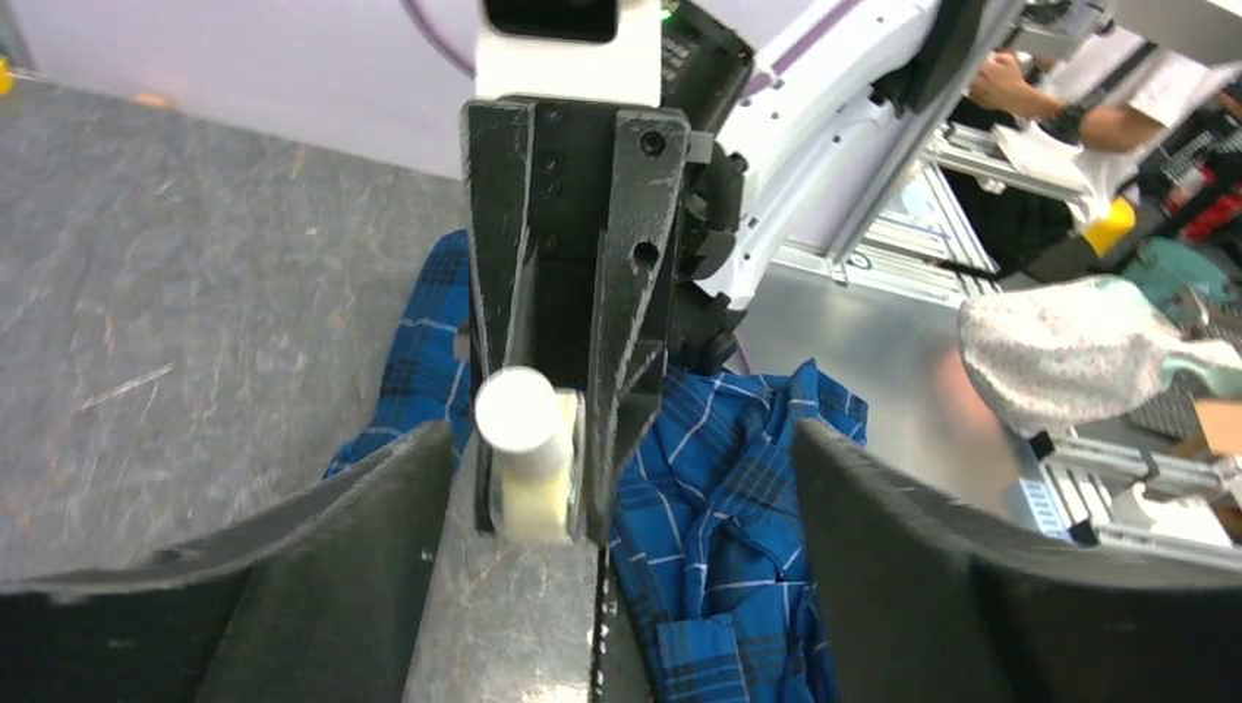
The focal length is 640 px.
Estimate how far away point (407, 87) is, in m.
0.736
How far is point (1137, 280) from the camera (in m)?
2.606
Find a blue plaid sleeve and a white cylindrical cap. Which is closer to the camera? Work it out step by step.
Blue plaid sleeve: at (709, 555), depth: about 50.3 cm
White cylindrical cap: at (519, 418), depth: about 12.1 cm
Depths: 12.1 < 50.3
Closer to the camera: white cylindrical cap
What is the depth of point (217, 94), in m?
0.747
